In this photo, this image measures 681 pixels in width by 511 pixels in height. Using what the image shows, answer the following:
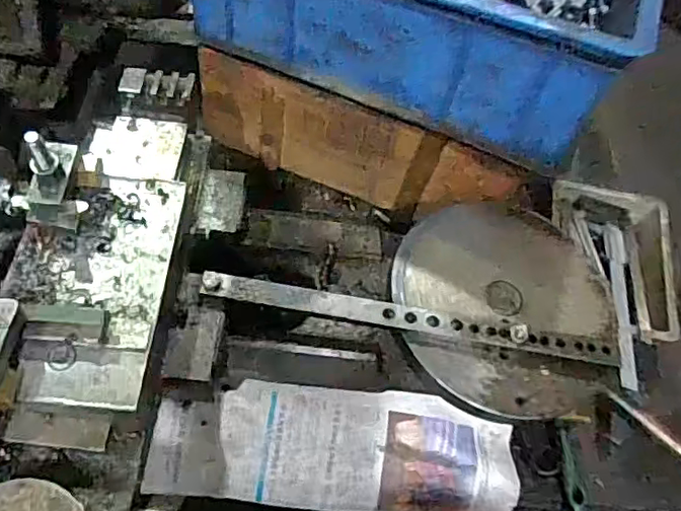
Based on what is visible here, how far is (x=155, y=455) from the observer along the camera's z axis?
0.550 meters

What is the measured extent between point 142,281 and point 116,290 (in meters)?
0.019

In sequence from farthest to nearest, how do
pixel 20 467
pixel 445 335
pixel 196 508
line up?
pixel 196 508, pixel 445 335, pixel 20 467

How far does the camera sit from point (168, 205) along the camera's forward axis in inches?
17.89

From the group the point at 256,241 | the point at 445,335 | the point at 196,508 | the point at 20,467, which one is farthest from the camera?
the point at 196,508

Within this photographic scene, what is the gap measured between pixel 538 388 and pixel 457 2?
11.98 inches

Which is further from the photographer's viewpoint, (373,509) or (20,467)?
(373,509)

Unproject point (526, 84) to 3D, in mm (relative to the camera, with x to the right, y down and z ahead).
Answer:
(148, -137, 473)

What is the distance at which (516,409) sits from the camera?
1.592ft

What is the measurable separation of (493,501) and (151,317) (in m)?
0.352

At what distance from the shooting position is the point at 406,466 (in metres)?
0.561

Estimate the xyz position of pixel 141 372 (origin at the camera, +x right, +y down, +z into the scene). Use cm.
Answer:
(-13.2, 7.6, 39.6)

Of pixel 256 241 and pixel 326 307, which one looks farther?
pixel 256 241

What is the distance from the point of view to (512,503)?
22.33 inches

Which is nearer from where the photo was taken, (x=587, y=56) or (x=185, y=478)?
(x=587, y=56)

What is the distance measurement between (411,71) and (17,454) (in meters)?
0.424

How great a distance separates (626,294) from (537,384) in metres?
0.230

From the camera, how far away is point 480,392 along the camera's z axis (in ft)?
1.573

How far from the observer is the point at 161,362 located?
45.2 cm

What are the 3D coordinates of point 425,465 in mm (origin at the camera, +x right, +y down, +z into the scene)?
(73, 184, 561)

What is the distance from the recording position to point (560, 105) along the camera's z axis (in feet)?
1.562

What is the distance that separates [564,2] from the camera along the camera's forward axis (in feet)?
1.901

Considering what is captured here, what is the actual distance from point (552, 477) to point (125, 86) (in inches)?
21.09
